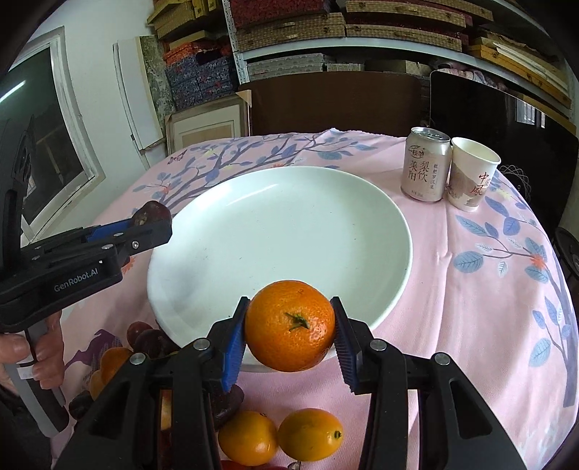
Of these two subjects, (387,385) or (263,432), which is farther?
(263,432)

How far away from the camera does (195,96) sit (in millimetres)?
1111

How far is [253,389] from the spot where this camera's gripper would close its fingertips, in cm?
7.4

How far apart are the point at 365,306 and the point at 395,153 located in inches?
12.95

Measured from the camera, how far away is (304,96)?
2.900 ft

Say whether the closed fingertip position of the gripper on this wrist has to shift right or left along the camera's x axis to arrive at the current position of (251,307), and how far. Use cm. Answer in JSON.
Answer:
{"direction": "left", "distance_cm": 1.9}

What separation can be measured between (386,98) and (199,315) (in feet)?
3.439

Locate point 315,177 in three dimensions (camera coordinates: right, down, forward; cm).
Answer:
(3.2, -9.0, 28.1)

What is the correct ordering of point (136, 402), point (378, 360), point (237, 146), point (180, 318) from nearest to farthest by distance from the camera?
point (136, 402) → point (378, 360) → point (180, 318) → point (237, 146)

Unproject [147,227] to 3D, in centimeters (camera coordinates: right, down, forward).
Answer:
(-10.1, -1.3, 13.4)

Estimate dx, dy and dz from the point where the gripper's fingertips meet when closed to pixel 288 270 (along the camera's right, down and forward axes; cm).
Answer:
(-0.4, -1.4, 7.7)

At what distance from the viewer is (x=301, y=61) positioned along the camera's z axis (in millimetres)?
806

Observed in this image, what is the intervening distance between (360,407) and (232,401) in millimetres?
85

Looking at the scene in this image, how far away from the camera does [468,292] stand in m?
0.154

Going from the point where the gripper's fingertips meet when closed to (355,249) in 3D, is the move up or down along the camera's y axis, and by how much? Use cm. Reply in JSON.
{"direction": "up", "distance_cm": 3.4}

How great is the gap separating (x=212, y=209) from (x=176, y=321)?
0.160 metres

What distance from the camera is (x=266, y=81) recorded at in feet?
2.908

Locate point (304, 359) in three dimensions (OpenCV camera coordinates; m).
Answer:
(0.006, 0.049, 0.087)

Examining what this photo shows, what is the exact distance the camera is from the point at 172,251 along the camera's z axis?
0.734 ft

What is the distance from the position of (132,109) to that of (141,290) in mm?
1407

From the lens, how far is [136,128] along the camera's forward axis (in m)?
1.012

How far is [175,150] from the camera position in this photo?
1223 mm

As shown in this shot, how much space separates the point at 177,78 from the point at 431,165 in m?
1.605

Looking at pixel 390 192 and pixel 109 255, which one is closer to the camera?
pixel 109 255

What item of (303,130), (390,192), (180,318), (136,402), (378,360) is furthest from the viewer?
(303,130)

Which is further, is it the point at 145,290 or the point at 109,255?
the point at 145,290

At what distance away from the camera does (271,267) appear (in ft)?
0.694
